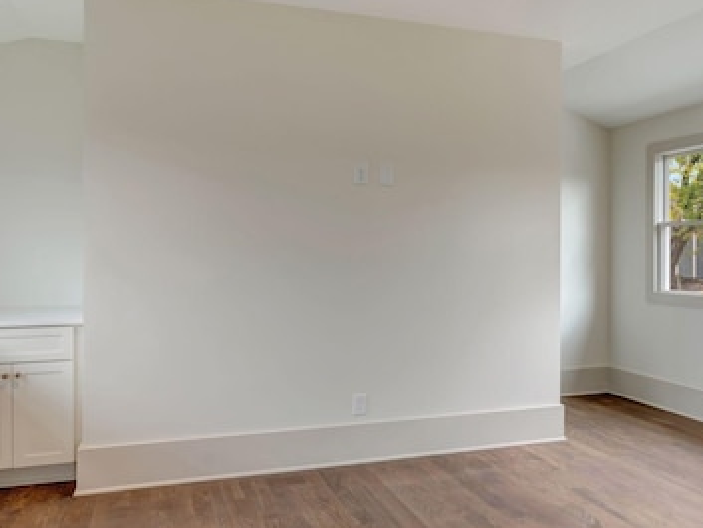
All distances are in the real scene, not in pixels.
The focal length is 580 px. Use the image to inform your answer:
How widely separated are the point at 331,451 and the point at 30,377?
168cm

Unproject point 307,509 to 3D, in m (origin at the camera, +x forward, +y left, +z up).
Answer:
(2.85, 0.22, -1.21)

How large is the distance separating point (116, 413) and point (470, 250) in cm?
228

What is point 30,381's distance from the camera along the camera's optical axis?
3.00 meters

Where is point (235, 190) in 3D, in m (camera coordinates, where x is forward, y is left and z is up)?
(3.22, 0.65, 0.41)

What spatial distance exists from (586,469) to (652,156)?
110 inches

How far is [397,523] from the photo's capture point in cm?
271

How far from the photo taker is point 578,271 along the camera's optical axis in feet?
16.9

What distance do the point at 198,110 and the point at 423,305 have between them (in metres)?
1.75

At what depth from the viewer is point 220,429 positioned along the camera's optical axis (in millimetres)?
3223

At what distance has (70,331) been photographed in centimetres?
306

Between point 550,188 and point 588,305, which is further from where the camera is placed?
point 588,305

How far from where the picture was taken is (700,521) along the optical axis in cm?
273

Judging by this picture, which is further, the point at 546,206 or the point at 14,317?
the point at 546,206

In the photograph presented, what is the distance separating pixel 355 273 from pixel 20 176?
2.20m

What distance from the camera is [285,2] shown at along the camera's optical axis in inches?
128

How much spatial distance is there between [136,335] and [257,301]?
0.67 meters

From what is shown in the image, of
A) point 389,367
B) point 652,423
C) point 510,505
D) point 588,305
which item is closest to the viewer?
point 510,505

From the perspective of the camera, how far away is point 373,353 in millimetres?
3496

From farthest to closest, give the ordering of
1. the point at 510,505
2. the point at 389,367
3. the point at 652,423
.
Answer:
the point at 652,423, the point at 389,367, the point at 510,505

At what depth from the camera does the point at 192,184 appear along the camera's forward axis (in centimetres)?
314

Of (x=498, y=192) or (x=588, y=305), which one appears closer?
(x=498, y=192)

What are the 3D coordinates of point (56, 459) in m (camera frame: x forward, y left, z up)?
(3.06, 1.56, -1.03)
